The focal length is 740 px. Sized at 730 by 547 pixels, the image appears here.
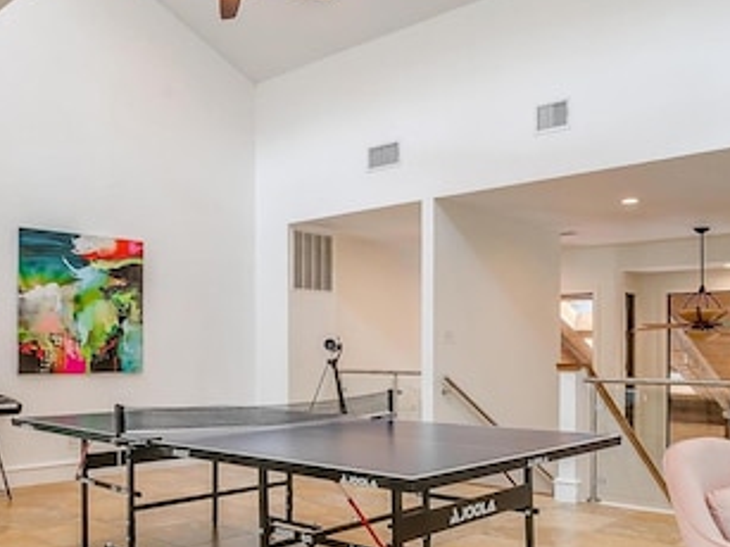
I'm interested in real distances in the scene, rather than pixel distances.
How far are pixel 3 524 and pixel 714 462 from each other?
460 centimetres

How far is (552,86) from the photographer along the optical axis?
6195 mm

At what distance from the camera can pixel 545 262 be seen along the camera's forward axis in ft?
28.0

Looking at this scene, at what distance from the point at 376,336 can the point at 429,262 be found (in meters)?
2.72

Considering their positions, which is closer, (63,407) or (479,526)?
(479,526)

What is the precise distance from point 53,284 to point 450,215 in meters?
3.68

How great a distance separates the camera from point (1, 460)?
6.01m

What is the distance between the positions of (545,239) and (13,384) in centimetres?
577

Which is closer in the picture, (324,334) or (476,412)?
(476,412)

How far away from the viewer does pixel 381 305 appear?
31.0 feet

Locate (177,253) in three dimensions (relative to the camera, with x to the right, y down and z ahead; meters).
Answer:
(-1.98, -0.20, 7.64)

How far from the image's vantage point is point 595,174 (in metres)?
6.00

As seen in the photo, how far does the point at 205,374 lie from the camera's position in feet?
25.6

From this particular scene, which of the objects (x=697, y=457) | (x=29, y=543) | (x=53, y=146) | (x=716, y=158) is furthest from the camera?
(x=53, y=146)

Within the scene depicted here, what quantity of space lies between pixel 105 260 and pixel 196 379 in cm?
161

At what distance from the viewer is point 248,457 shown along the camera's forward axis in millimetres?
2819

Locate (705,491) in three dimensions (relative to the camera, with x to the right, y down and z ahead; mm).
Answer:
(988, 647, 2229)

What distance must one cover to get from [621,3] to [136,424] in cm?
461

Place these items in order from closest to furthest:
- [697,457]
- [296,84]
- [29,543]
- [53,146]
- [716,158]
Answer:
[697,457], [29,543], [716,158], [53,146], [296,84]

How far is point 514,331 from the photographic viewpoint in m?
7.95

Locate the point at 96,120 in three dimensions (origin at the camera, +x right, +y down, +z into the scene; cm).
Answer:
(-260, -146, 711)

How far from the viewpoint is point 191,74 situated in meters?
8.04

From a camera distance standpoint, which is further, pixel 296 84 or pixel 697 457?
pixel 296 84
